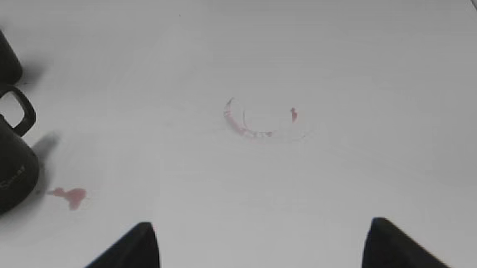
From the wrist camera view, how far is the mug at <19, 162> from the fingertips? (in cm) I'd put it at 33.7cm.
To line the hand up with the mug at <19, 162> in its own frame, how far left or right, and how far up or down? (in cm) Move 21.6cm to the left and 7.5cm down.
